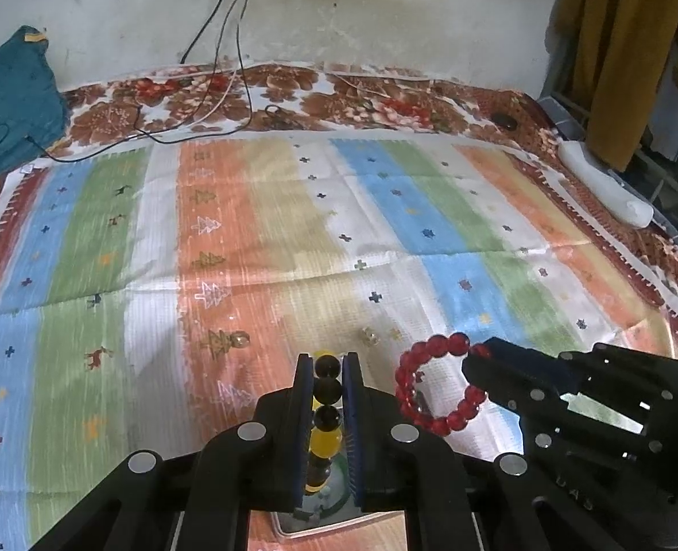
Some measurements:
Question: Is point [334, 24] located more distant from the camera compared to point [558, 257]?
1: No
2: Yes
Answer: 2: Yes

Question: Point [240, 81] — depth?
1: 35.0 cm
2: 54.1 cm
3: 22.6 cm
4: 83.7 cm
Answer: 4: 83.7 cm

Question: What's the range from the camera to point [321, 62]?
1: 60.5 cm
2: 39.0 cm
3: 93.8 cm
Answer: 3: 93.8 cm

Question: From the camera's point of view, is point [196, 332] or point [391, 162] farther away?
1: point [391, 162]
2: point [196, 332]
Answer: 1: point [391, 162]

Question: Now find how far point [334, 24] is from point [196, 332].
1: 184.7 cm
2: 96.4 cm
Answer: 2: 96.4 cm

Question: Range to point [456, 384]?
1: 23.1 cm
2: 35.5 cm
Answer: 2: 35.5 cm

